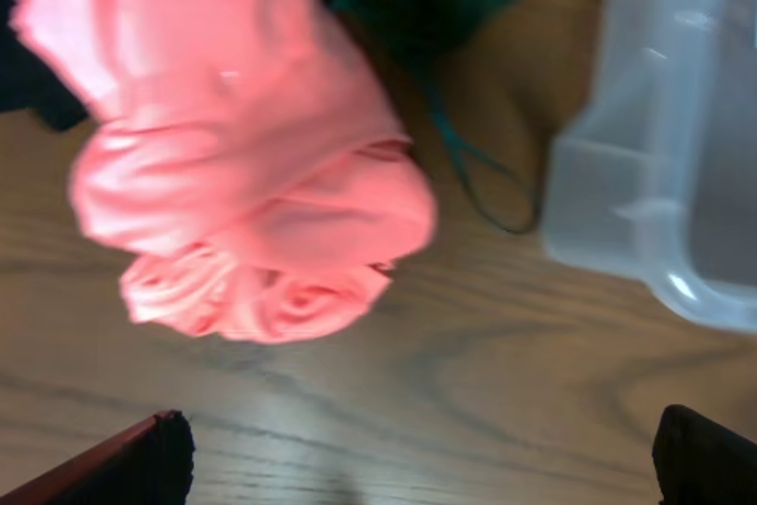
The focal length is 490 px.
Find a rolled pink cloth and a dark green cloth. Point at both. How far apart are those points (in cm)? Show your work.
Rolled pink cloth: at (254, 155), depth ≈ 21.0 cm
Dark green cloth: at (425, 20), depth ≈ 22.3 cm
Difference in the image plane ≈ 9.8 cm
Depth difference = 22.3 - 21.0 = 1.3 cm
Total distance = sqrt(difference in the image plane^2 + depth difference^2) = sqrt(9.8^2 + 1.3^2) = 9.9 cm
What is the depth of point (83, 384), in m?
0.24
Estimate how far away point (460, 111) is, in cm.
27.0
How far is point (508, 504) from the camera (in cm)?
27.5
